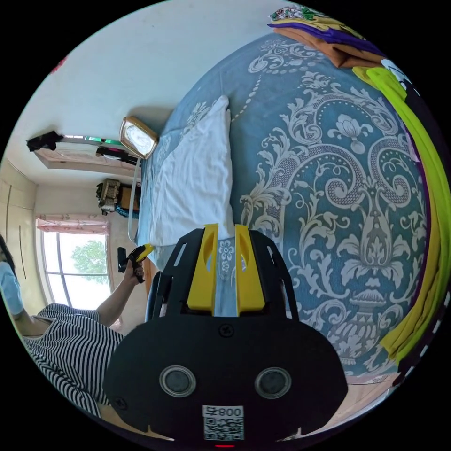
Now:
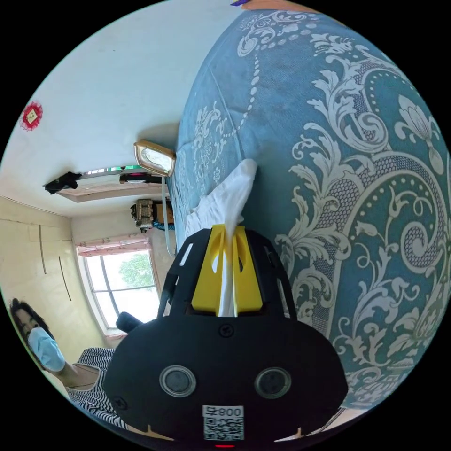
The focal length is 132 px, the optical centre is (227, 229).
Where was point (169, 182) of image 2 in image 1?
[144, 165]
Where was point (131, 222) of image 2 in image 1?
[93, 201]
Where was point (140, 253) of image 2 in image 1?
[95, 240]
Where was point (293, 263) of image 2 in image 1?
[252, 214]
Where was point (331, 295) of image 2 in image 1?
[279, 232]
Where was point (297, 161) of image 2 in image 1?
[263, 148]
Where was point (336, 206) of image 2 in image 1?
[282, 173]
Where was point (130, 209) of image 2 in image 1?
[96, 187]
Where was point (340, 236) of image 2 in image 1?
[284, 189]
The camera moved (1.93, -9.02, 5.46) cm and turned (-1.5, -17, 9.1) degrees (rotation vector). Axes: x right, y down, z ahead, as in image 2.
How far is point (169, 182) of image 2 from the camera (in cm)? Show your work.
Match in image 1: (144, 165)
Lens distortion: too large to triangulate
Estimated depth ≈ 140.3 cm
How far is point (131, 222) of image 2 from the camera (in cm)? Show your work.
Match in image 1: (93, 201)
Lens distortion: too large to triangulate
Estimated depth ≈ 310.8 cm
